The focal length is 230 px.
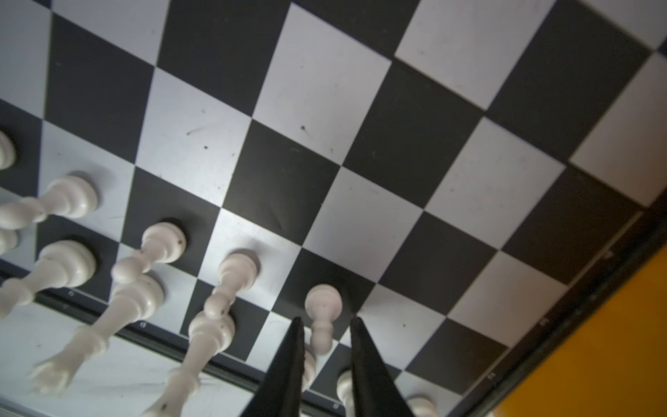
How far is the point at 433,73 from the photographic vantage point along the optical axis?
0.249 feet

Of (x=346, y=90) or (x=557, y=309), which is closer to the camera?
(x=346, y=90)

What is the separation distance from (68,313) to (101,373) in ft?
0.257

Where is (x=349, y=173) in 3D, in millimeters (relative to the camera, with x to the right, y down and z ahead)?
(9, -8, 87)

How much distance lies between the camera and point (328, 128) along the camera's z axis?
0.082 metres

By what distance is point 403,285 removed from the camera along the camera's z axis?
0.326ft

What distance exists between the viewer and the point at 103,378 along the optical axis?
0.159m

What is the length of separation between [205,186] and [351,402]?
109 mm

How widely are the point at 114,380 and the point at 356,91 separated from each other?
23.0 cm

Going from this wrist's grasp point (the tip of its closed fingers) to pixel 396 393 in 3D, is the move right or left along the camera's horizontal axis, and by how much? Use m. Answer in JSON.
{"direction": "right", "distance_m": 0.019}

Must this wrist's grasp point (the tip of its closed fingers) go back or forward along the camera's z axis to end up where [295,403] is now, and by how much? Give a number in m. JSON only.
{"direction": "back", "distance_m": 0.021}

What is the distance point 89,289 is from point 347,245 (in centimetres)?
12.2

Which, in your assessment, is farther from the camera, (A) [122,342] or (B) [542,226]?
(A) [122,342]

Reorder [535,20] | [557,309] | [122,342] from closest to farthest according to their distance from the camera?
[535,20], [557,309], [122,342]

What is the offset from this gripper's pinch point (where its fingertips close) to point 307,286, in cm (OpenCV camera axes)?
(-0.6, -1.4, 0.8)

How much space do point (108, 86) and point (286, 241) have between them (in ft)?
0.269

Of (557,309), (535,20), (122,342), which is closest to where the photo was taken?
(535,20)

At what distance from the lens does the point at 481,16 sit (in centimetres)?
7.1

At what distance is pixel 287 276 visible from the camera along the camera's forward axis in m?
0.101

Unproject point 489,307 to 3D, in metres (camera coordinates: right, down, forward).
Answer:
(0.072, 0.045, 0.101)

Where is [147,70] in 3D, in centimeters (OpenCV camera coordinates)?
(-6.1, -4.1, 8.0)

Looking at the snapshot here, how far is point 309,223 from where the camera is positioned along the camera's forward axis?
93mm

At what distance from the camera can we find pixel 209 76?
7.9 centimetres

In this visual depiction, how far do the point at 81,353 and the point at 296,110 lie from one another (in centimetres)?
10.6

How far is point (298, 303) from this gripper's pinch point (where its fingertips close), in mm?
16

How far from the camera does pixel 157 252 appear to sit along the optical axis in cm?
8.8

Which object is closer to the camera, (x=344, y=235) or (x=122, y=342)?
(x=344, y=235)
